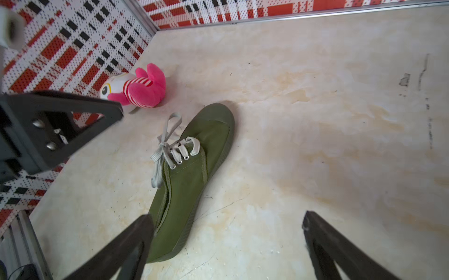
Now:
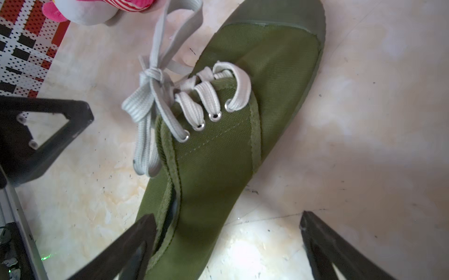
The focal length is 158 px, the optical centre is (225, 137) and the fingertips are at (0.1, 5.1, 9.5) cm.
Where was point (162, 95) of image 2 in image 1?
[165, 150]
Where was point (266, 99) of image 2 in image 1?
[208, 149]
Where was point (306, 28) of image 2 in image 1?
[224, 121]
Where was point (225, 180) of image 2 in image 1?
[191, 186]
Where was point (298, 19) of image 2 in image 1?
[221, 118]
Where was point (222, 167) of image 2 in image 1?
[189, 180]
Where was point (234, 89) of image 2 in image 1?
[193, 147]
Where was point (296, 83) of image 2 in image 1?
[221, 143]
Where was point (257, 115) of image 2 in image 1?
[204, 156]
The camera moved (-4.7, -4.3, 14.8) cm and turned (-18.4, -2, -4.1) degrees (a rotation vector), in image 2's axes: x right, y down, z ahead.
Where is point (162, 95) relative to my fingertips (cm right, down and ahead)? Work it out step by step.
In image 1: (165, 150)
Lens distortion: small
Corrected for the turn = (165, 150) rotated by (18.4, 2, 4.1) degrees = (171, 94)
Parallax in x = 171 - 162 = 9 px, too small to triangulate
Depth by eye ~ 9.7 cm
Right of the camera = (x - centre x) * depth / focal length = (162 - 225) * 9.7 / 158 = -3.9 cm
Down from the camera = (y - centre y) * depth / focal length = (95 - 137) * 9.7 / 158 = -2.6 cm
From the fingertips = (right, down, depth) - fingertips = (-3.9, -2.6, 9.7) - (0.1, 5.1, 9.5) = (-4.0, -7.7, 0.2) cm
Between the fingers? no
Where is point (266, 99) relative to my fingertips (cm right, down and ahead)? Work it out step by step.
In image 1: (208, 149)
Lens distortion: small
Corrected for the turn = (208, 149) rotated by (18.4, 2, 4.1) degrees = (214, 96)
Parallax in x = 214 - 266 = -52 px
Pixels from centre = 214 - 225 = -11 px
Depth = (focal length * move right - pixels from centre * move ahead) / parallax = (158 * (-4.7) - (-11) * 14.8) / (-52) = (-742.6 - (-162.8)) / (-52) = -579.8 / (-52) = 11.1 cm
Right of the camera = (x - centre x) * depth / focal length = (266 - 225) * 11.1 / 158 = 2.9 cm
Down from the camera = (y - centre y) * depth / focal length = (99 - 137) * 11.1 / 158 = -2.7 cm
From the fingertips = (right, down, depth) - fingertips = (2.9, -2.7, 11.1) - (0.1, 5.1, 9.5) = (2.8, -7.8, 1.6) cm
Between the fingers? no
